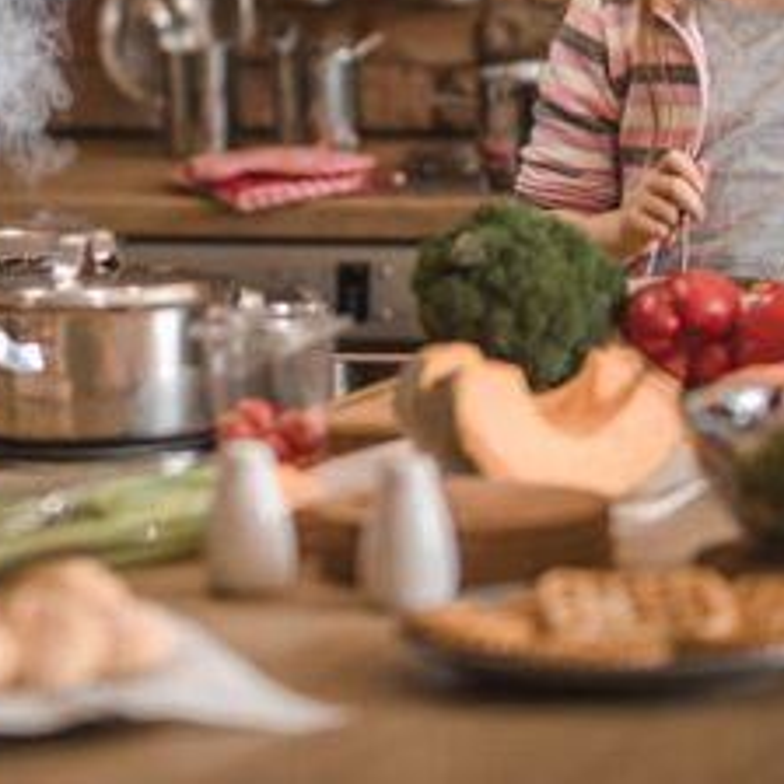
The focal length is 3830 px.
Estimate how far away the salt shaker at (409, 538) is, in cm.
229.1
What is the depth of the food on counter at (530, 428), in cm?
267.2
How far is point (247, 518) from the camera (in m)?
2.363
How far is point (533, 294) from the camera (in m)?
2.885
